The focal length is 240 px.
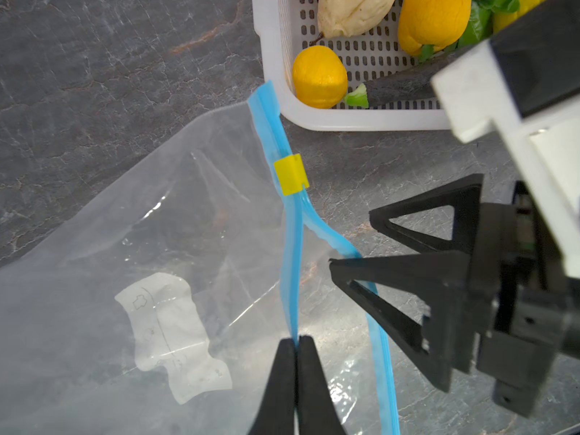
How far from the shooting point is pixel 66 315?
247 millimetres

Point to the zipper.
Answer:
[289,264]

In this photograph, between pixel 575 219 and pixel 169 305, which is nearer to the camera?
pixel 575 219

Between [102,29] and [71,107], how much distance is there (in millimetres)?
81

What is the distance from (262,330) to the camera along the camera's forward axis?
0.27 meters

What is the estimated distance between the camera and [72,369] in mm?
247

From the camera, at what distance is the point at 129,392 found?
0.25 metres

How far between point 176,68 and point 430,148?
0.29 metres

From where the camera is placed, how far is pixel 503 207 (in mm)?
127

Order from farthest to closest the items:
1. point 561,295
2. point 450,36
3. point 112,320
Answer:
point 112,320 > point 450,36 > point 561,295

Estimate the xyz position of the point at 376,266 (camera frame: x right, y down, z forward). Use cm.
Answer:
(4.6, 2.4, 12.9)

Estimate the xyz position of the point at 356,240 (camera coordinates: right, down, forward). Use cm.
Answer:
(7.7, 2.4, 27.8)

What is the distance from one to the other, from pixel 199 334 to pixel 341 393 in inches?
6.69

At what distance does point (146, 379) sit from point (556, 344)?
0.32 meters

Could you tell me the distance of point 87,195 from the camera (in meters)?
0.25

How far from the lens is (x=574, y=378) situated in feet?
1.02

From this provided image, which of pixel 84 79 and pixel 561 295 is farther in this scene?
pixel 84 79

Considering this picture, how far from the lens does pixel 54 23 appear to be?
24.1cm
